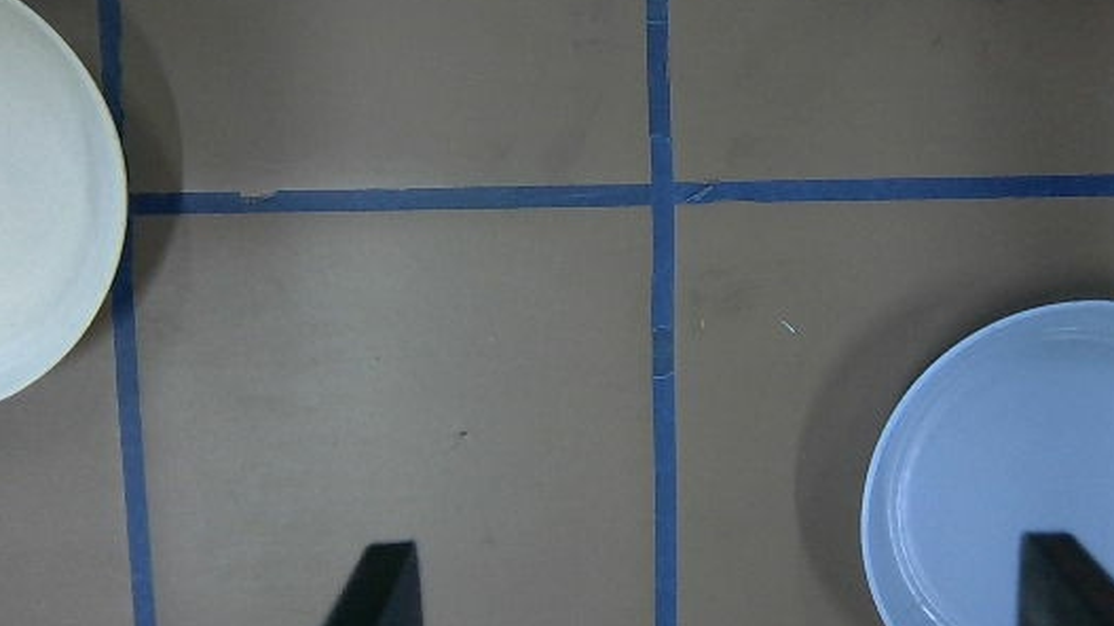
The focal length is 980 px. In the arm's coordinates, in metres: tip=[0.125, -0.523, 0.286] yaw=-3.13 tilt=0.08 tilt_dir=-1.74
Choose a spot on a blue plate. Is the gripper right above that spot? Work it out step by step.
Blue plate: at (1104, 421)
Spot straight below the gripper: (664, 316)
Gap right in the picture ~ 0.202 m
Gap up in the picture ~ -0.054 m
Picture right, in the arm's axes = (cos(yaw), sin(yaw)) = (cos(-3.13), sin(-3.13)) = (-1.000, -0.012)
Picture up, in the arm's axes = (-sin(yaw), cos(yaw)) = (0.012, -1.000)
Move = gap right * picture right + gap up * picture up = 0.202 * (-1.000, -0.012) + (-0.054) * (0.012, -1.000) = (-0.203, 0.052) m
New position = tip + move = (0.125, -0.523) + (-0.203, 0.052) = (-0.078, -0.471) m
Length of the move = sqrt((-0.203)**2 + 0.052**2) = 0.210 m
Lined up (within 0.02 m)? 0.210 >= 0.02, so no
